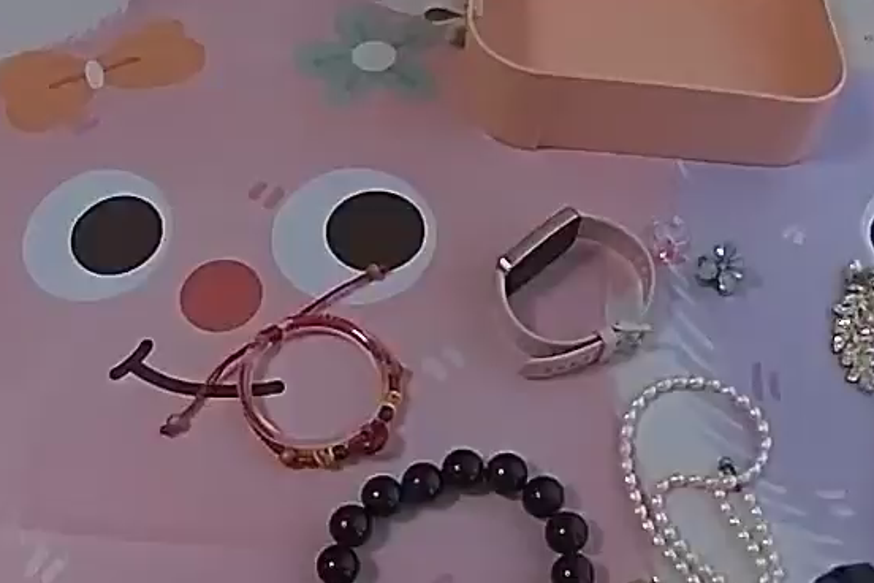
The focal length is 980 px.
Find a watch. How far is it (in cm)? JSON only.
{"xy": [570, 232], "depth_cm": 39.9}
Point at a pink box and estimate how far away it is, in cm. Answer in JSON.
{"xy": [615, 32], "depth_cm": 48.4}
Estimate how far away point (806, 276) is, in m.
0.407
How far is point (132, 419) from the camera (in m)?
0.370
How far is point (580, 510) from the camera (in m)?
0.351
